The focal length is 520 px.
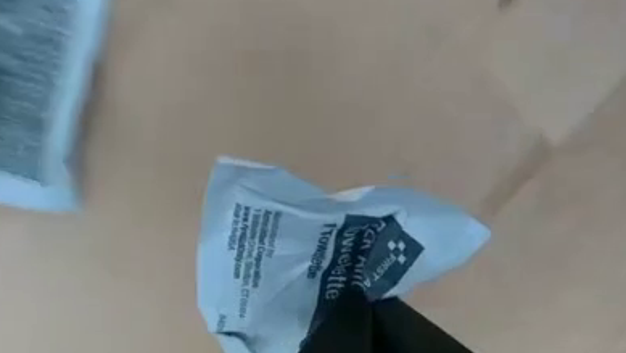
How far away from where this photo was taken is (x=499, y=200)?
133 mm

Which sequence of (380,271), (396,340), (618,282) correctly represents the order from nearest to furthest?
(396,340) < (380,271) < (618,282)

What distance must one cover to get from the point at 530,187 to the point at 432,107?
0.115 ft

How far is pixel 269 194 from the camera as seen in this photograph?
0.113m

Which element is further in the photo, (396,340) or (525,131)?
(525,131)

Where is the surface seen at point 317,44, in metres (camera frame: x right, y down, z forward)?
(0.001, -0.029, 0.116)

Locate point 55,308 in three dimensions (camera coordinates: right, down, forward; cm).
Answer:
(-6.2, 3.2, 12.4)

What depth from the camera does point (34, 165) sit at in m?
0.112

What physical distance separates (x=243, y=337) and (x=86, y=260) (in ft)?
0.136

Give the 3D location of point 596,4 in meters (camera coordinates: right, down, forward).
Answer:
(0.066, -0.040, 0.123)

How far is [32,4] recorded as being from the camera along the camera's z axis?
4.05 inches

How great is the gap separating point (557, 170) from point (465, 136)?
0.028 m

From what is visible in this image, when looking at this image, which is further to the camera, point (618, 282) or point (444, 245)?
point (618, 282)

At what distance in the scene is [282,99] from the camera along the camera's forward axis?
0.118 meters

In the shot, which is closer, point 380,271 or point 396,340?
point 396,340

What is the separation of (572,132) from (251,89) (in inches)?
3.15

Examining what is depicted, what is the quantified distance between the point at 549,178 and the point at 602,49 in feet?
0.108

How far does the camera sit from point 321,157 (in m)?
0.123

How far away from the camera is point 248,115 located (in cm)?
11.8

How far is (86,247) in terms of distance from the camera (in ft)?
0.396

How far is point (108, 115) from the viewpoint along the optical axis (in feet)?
0.372

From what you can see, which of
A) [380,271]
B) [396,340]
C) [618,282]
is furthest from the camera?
[618,282]

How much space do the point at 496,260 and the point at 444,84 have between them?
50 mm
